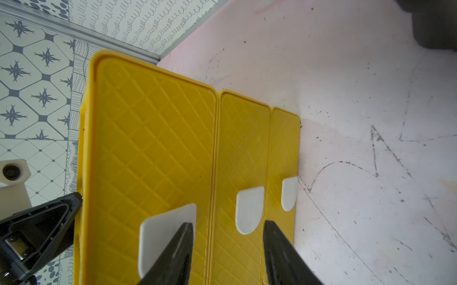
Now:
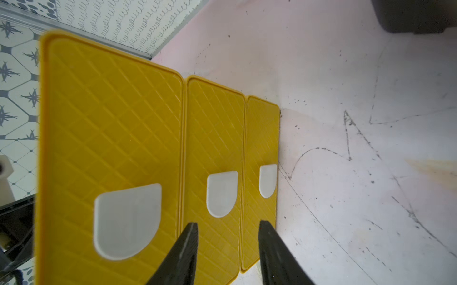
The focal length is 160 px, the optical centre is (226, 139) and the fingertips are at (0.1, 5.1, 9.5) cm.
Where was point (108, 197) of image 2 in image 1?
[151, 222]
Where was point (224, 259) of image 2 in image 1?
[248, 275]
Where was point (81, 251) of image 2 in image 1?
[121, 276]
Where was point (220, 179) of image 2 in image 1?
[248, 195]
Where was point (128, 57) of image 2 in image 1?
[168, 74]
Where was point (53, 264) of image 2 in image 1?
out of view
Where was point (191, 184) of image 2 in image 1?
[221, 201]
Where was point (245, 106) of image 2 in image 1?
[270, 118]
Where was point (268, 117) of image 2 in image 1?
[290, 129]
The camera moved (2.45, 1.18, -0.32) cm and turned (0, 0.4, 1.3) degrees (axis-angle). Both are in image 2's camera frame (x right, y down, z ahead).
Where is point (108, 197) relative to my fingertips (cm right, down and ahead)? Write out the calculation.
In image 1: (151, 222)
Lens distortion: small
Corrected for the turn = (151, 222) rotated by (0, -0.4, -1.3) degrees = (152, 224)
Shift in x = 152 - 108 = 44 px
Pixels from centre = 152 - 226 = -74 px
Depth = (focal length * move right - pixels from centre * move ahead) / shift = (160 * 2.45 - (-74) * (-0.32)) / 44 = (392 - 23.68) / 44 = 368.32 / 44 = 8.4 cm
Right of the camera ~ -6.2 cm
Down from the camera ~ 2.8 cm
Offset = (right, down, depth) - fingertips = (-6.2, 2.8, 8.4) - (0.1, 5.1, 9.5) = (-6.3, -2.3, -1.1) cm
If I closed now, would that point be between the fingertips? no
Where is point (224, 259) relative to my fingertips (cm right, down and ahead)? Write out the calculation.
In image 1: (248, 275)
Lens distortion: small
Corrected for the turn = (248, 275) rotated by (0, -0.4, -1.3) degrees = (250, 274)
Shift in x = 250 - 224 = 26 px
Pixels from centre = 250 - 226 = 24 px
Depth = (focal length * move right - pixels from centre * move ahead) / shift = (160 * 2.45 - 24 * (-0.32)) / 26 = (392 - (-7.68)) / 26 = 399.68 / 26 = 15.4 cm
Right of the camera ~ -0.1 cm
Down from the camera ~ 10.7 cm
Offset = (right, down, depth) - fingertips = (-0.1, 10.7, 15.4) - (0.1, 5.1, 9.5) = (-0.2, 5.6, 5.9) cm
If I closed now, would that point be between the fingertips? no
